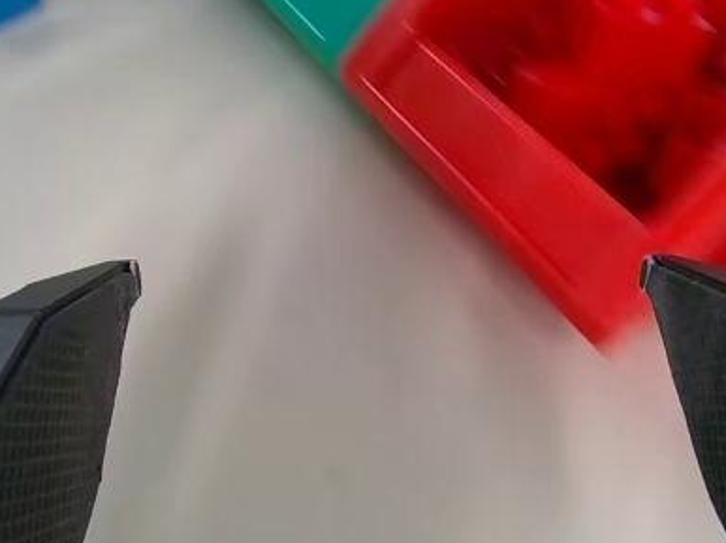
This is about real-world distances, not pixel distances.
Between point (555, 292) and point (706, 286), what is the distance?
0.094 m

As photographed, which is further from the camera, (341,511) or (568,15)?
(568,15)

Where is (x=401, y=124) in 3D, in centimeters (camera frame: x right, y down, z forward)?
(1.1, -4.3, 21.3)

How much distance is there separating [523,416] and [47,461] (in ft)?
0.410

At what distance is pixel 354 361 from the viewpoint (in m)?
0.183

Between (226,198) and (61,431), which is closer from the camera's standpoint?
(61,431)

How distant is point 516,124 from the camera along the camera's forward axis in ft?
0.630

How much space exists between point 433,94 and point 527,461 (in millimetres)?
102

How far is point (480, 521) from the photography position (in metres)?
0.158

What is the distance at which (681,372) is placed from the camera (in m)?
0.095

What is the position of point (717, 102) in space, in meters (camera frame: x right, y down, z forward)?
(0.100, -0.048, 0.206)

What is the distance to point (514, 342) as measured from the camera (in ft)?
0.624

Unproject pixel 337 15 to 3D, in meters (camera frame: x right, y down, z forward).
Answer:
(-0.008, -0.083, 0.236)

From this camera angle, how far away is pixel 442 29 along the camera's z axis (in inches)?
8.49

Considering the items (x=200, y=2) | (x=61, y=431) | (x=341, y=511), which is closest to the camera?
(x=61, y=431)

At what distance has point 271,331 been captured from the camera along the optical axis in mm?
187

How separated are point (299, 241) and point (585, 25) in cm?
9.8

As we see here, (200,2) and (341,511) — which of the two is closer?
(341,511)

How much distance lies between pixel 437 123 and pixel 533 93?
0.027 m

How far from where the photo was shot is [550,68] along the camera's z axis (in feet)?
0.662

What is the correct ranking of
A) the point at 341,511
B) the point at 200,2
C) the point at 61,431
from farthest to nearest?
the point at 200,2
the point at 341,511
the point at 61,431

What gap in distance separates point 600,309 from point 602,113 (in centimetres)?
6.0

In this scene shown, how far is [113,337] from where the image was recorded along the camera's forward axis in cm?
9.2
